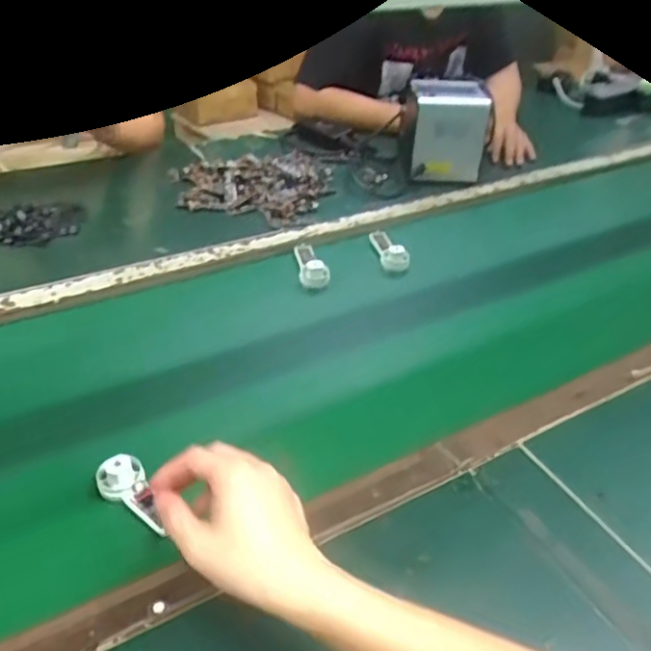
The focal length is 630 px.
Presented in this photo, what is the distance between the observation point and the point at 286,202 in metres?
0.980

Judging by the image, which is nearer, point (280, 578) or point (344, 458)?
point (280, 578)

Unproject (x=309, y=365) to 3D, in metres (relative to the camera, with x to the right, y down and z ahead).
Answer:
(-0.019, 0.048, 0.759)

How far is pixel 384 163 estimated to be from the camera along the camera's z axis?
1104mm

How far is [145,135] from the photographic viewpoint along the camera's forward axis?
1154 mm

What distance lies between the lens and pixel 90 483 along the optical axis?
0.556 meters

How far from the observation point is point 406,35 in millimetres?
1265

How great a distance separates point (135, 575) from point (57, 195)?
73.9 cm

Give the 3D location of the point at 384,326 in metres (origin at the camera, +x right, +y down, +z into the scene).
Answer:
(0.070, 0.002, 0.736)

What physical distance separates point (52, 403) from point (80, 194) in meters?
0.458

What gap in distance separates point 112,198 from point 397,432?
0.652 metres

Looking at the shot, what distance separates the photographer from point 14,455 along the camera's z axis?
70.6 centimetres

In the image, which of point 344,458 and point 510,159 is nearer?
point 344,458

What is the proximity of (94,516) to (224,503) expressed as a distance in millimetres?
177

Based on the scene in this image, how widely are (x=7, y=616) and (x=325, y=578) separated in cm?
25.4

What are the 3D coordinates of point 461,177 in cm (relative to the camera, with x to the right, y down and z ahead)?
(22.8, -24.7, 104.7)

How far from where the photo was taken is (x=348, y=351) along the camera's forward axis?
2.445 ft

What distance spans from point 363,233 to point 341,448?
33.3cm

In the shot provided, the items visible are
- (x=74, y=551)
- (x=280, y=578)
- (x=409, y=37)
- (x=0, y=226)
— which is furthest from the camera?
(x=409, y=37)

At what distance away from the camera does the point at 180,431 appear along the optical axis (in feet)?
2.503

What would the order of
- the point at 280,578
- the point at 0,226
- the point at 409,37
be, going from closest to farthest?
the point at 280,578 → the point at 0,226 → the point at 409,37

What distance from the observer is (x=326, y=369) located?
0.756 meters

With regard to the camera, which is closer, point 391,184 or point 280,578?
point 280,578
